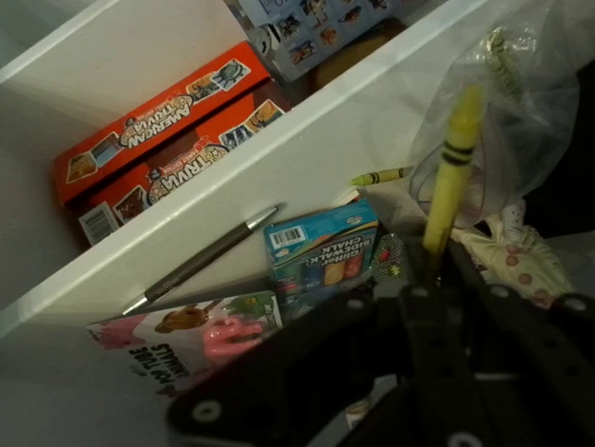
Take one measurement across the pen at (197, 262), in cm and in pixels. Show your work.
True size ≈ 14.1 cm
Edge pixels: (124, 315), (281, 203)
Size in pixels = √((281 - 124)² + (315 - 203)²) = 193 px
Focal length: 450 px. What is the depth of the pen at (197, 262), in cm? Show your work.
Distance from the camera = focal length × true size / size in pixels = 450 × 14.1 / 193 = 32.9 cm
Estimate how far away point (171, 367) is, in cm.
41.3
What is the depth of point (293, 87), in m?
0.561
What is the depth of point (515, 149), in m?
0.336
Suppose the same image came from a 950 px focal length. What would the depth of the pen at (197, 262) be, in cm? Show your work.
Distance from the camera = focal length × true size / size in pixels = 950 × 14.1 / 193 = 69.4 cm
